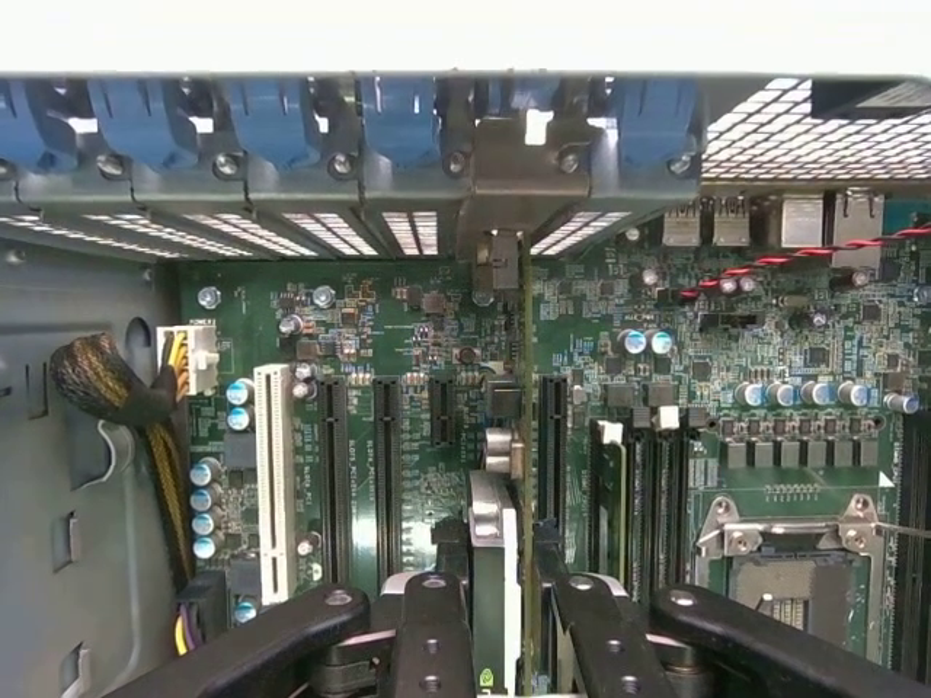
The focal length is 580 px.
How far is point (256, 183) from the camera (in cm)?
10.2
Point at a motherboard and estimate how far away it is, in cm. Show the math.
Position in the image: (716, 432)
Edge pixels: (190, 411), (901, 453)
Size in pixels = √((901 - 190)² + (453 - 411)²) = 712 px
Real size ≈ 27.5 cm
Depth = focal length · real size / size in pixels = 580 · 27.5 / 712 = 22.4 cm
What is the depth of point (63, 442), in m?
0.154
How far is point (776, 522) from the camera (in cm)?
22.2
